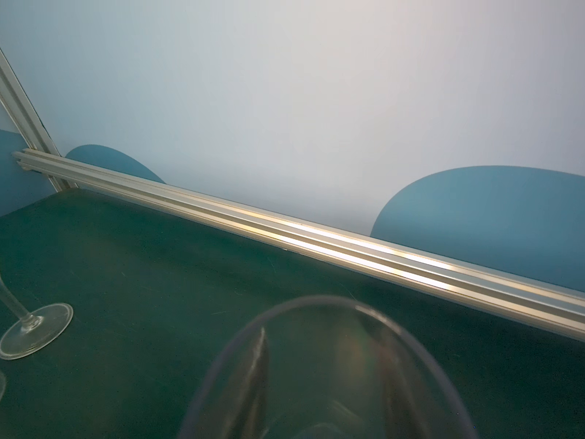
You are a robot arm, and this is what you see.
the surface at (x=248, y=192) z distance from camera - 0.416 m
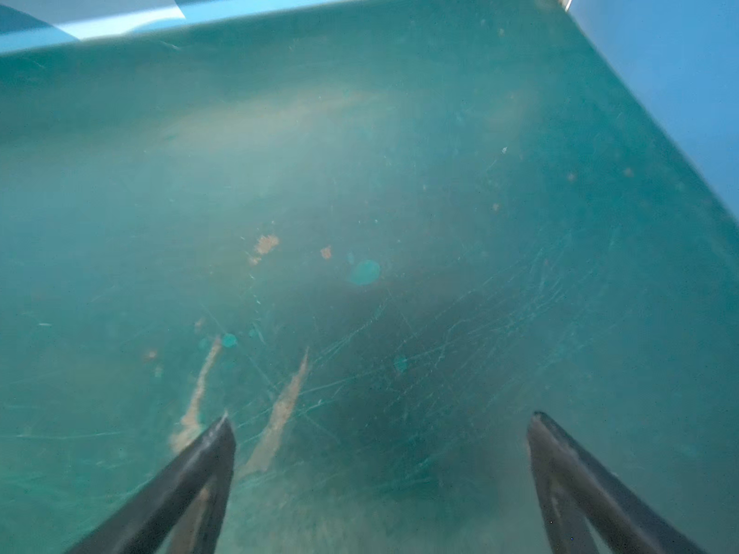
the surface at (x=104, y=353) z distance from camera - 0.184 m
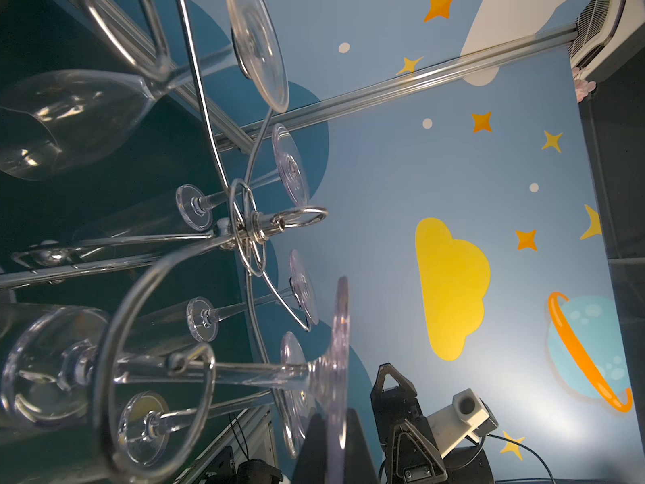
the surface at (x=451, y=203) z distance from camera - 0.714 m
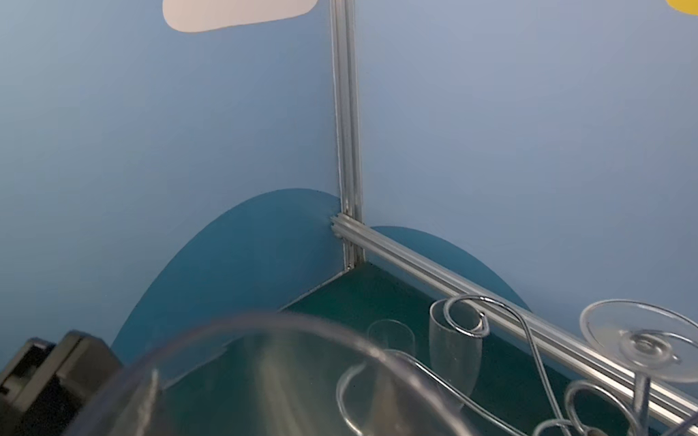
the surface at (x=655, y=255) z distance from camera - 0.651 m
